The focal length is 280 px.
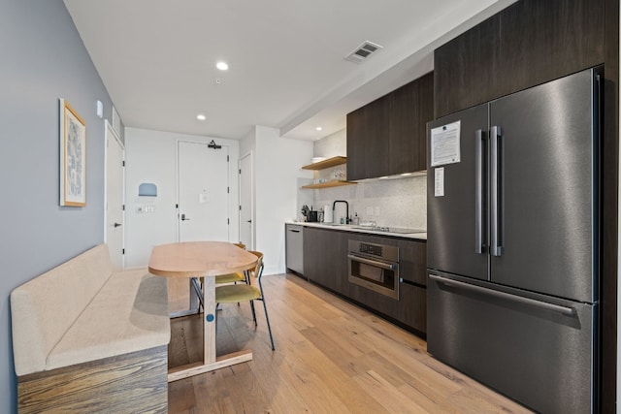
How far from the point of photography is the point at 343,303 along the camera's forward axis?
132 inches

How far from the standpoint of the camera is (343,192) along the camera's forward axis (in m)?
4.47

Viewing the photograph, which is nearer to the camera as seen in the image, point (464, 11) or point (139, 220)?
point (464, 11)

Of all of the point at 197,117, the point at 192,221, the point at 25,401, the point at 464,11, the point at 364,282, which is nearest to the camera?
the point at 25,401

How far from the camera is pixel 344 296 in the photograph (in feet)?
11.3

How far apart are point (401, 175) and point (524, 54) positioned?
1.58 meters

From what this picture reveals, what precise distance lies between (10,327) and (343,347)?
201 centimetres

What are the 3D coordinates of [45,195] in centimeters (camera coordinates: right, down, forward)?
(-153, -7, 162)

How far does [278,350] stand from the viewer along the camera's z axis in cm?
225

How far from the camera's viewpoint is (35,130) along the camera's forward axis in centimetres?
151

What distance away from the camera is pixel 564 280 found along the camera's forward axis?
143cm

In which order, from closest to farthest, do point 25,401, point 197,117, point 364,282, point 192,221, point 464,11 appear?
point 25,401, point 464,11, point 364,282, point 197,117, point 192,221

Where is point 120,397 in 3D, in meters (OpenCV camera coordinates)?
(-0.93, 0.94, 1.39)

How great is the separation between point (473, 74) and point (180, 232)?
5.20 metres

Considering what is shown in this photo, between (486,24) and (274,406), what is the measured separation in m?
2.72

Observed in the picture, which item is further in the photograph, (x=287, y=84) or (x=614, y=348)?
(x=287, y=84)

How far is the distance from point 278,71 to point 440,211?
7.03 feet

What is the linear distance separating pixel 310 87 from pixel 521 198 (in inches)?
101

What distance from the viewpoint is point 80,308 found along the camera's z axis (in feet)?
5.67

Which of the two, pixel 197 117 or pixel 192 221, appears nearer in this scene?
pixel 197 117

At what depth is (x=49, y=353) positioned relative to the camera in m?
1.26

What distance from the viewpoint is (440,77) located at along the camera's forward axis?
2.15m

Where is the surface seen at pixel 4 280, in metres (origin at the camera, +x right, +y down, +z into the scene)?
(-1.28, 0.31, 1.18)
